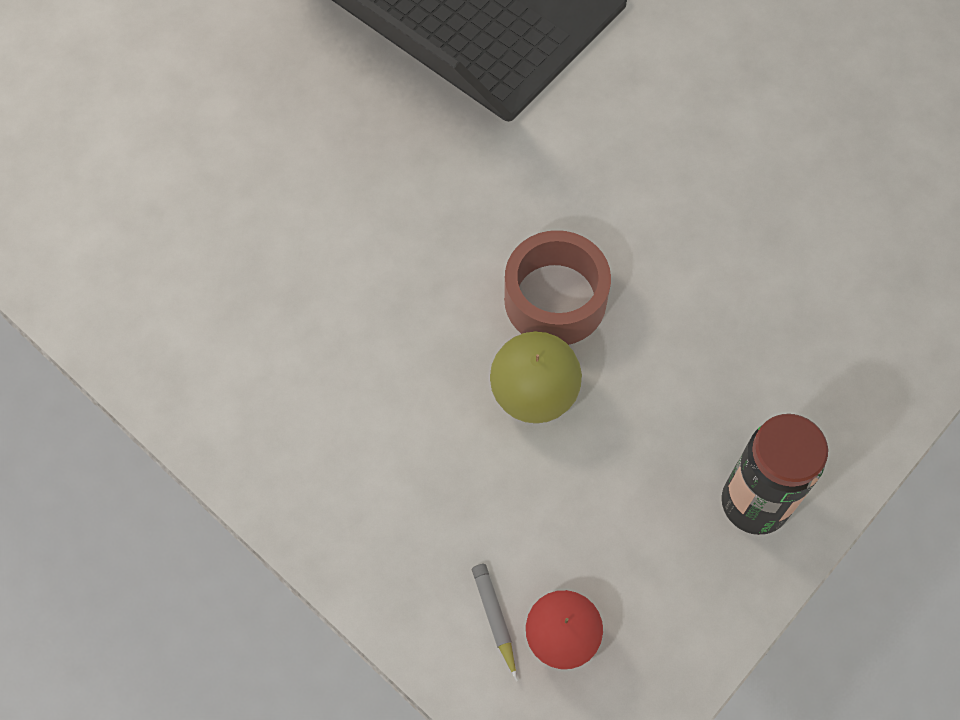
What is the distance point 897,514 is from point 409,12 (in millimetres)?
1126

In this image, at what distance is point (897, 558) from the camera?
1881mm

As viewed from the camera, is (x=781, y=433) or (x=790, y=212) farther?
(x=790, y=212)

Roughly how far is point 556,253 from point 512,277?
63mm

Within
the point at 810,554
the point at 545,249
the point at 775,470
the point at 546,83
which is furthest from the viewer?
the point at 546,83

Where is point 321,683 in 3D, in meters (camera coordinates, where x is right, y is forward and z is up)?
(-0.236, 1.812, -0.481)

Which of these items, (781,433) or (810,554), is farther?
(810,554)

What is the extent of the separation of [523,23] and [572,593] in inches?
24.61

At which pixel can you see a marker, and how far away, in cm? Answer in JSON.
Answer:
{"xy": [494, 614], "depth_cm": 104.7}

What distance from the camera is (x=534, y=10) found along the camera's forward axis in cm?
131.3

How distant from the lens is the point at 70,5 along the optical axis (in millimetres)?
1337

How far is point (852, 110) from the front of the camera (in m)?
1.271

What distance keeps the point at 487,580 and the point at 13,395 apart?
1.228m

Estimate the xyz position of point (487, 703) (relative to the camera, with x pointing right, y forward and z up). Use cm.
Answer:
(0.6, 103.1, -29.0)

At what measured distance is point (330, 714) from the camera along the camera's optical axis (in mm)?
1794

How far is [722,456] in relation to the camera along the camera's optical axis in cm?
111.8

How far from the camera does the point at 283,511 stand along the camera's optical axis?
3.611 feet

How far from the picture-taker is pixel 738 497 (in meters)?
1.037
